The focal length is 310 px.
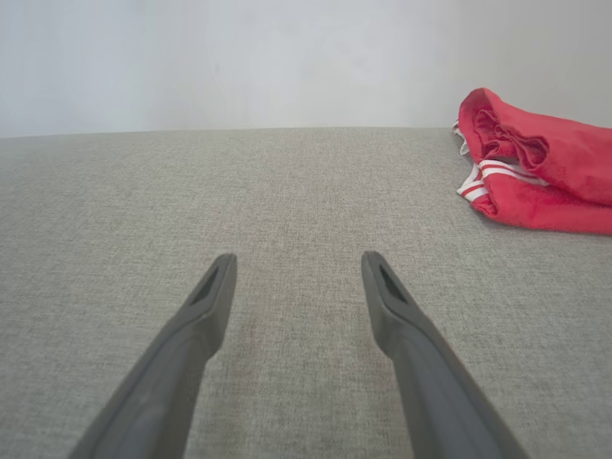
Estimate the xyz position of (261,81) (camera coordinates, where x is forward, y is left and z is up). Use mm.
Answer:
(471, 64, 215)

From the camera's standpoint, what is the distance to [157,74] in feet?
1.574

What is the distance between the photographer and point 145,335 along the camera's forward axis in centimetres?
12.9

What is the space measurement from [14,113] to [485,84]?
75.4 cm

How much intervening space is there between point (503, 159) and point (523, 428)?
167 millimetres

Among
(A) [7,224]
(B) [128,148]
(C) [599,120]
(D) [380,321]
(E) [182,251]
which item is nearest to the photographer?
(D) [380,321]

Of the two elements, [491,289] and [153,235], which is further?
[153,235]

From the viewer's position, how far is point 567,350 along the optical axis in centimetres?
11.8

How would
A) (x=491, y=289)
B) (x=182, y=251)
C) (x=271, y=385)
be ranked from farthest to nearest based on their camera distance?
(x=182, y=251), (x=491, y=289), (x=271, y=385)

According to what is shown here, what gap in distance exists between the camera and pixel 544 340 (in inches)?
4.81

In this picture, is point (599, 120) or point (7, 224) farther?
point (599, 120)

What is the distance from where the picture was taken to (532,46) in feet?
1.352

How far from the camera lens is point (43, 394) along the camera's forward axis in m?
0.111

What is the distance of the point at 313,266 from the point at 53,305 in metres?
0.124

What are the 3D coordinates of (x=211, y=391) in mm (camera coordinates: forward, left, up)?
(111, 35, -60)

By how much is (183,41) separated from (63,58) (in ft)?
0.641

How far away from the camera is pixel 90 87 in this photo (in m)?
0.498

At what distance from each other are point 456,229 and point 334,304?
0.090 m

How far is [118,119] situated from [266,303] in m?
0.525

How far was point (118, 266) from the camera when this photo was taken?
0.524 ft

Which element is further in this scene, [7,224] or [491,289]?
[7,224]

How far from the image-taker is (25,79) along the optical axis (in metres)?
0.497

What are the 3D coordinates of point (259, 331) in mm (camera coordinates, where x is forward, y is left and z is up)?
(129, 20, -43)
